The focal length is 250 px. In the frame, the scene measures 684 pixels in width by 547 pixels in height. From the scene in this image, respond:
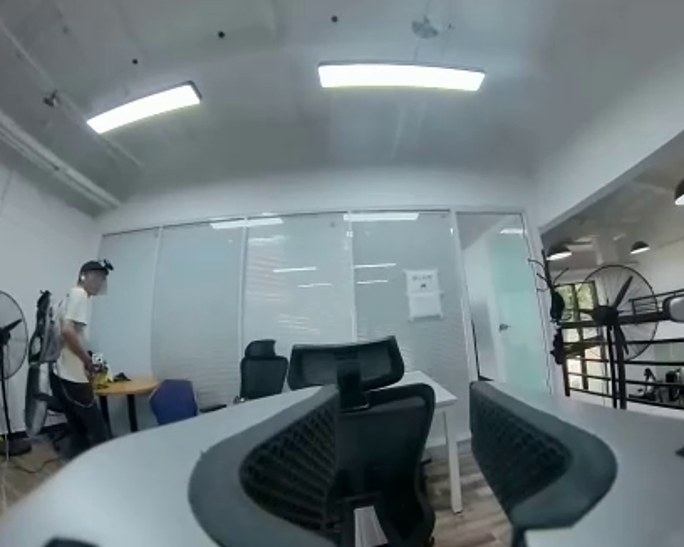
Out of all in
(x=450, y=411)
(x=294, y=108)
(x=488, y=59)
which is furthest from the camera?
(x=294, y=108)

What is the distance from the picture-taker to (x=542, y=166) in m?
2.030

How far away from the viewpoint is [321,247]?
240.6 centimetres

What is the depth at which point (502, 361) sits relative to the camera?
2110 mm

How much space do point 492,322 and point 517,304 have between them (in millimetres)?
359

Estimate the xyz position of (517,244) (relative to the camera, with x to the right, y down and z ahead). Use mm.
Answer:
(1867, -313, 2269)

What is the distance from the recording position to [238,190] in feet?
8.606

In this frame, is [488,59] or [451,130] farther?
[451,130]

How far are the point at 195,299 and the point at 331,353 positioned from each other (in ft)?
7.455

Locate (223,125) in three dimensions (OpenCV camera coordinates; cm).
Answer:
(-144.2, -166.7, 267.9)

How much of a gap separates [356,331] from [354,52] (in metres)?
2.538

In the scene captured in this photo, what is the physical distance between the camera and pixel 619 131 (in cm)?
99.1

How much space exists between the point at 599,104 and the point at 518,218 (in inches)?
56.88

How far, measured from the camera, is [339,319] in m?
2.256

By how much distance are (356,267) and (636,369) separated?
2.511m

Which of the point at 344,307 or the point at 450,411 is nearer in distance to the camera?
the point at 450,411

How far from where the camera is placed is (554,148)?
1791mm

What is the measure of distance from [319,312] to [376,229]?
0.945 meters

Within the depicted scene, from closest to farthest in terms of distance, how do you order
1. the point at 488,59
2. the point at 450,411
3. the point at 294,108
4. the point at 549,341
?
the point at 450,411
the point at 488,59
the point at 549,341
the point at 294,108

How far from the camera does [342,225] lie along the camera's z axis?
2430 mm

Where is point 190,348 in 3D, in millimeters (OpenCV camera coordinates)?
(-1465, 701, 2334)

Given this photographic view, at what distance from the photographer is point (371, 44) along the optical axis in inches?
69.97

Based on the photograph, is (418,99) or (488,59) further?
(418,99)
